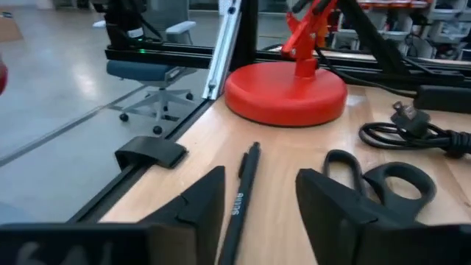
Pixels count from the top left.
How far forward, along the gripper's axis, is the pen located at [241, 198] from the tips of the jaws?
Roughly 0.038 m.
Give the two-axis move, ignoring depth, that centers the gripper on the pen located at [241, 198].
Correction is 0.008 m to the left and 0.041 m down.
